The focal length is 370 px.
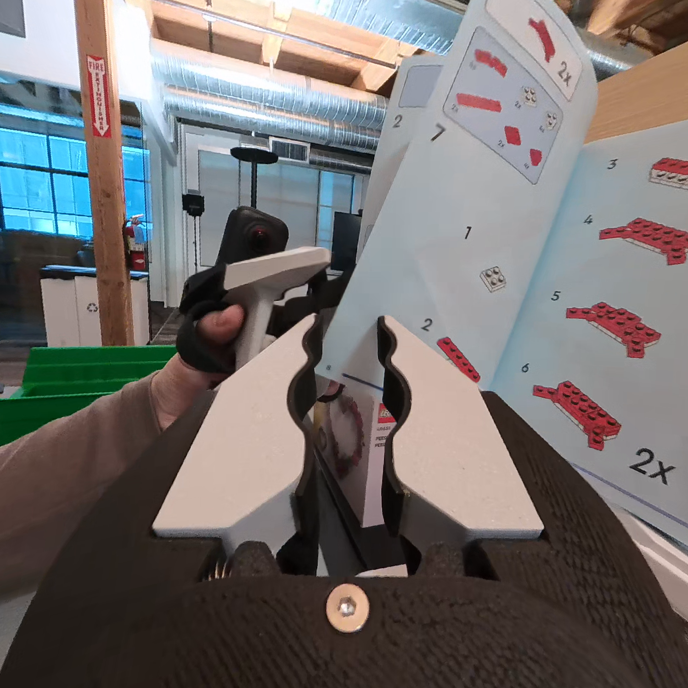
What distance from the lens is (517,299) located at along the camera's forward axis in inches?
7.29

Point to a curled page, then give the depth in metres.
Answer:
(459, 221), 0.157 metres

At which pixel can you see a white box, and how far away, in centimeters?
(368, 436), 34.8 centimeters

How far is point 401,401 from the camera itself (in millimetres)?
98

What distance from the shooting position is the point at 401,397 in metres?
0.098

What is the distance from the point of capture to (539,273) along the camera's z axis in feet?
0.696

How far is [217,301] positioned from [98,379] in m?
0.490

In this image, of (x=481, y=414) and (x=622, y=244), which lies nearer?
(x=481, y=414)

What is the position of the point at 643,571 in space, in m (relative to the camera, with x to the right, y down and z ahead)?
(0.047, 0.036, 0.056)

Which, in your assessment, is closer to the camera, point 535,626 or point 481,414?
point 535,626

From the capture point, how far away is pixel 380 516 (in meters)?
0.368

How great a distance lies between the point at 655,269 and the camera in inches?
6.17

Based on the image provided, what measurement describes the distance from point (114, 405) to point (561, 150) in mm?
304

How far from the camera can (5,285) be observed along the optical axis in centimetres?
381.4

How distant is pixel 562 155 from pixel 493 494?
0.612 ft

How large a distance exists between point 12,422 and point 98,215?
9.089 ft

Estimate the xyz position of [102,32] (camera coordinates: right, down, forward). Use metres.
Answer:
(-1.494, -1.922, 2.368)

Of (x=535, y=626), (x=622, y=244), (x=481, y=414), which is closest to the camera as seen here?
(x=535, y=626)

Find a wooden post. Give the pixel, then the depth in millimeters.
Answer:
[96, 149], 2502 millimeters

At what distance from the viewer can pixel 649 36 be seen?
3597 mm
